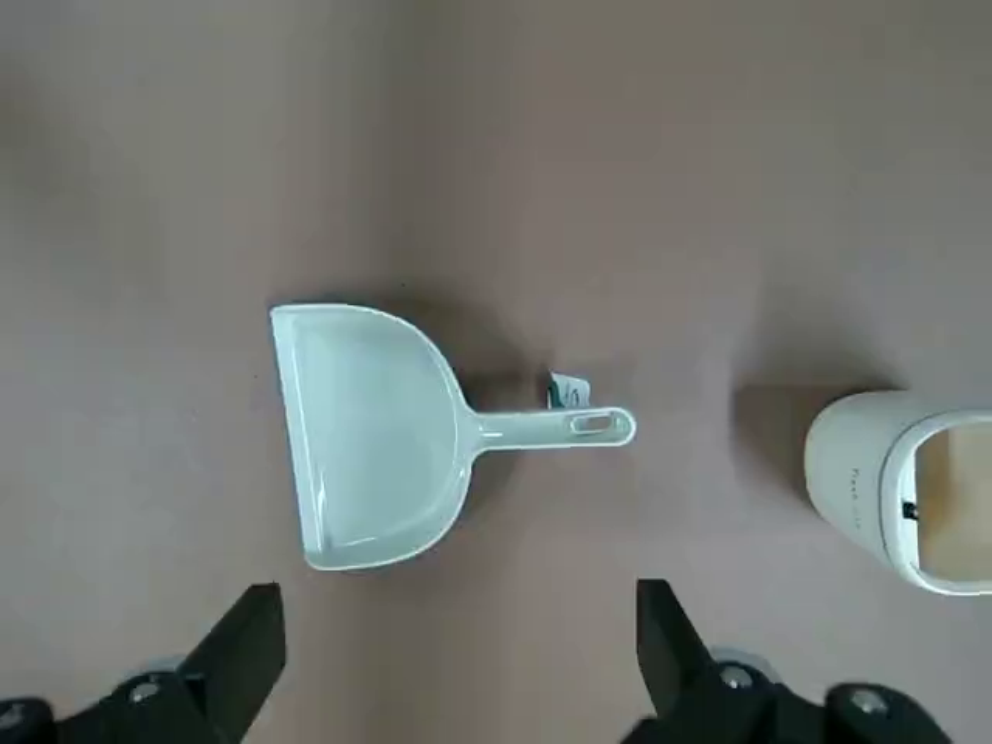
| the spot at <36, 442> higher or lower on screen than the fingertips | higher |
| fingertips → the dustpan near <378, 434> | 39.1 centimetres |
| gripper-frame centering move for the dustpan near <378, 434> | 9.9 centimetres to the left, 4.3 centimetres down |
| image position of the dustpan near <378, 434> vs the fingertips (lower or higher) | higher |
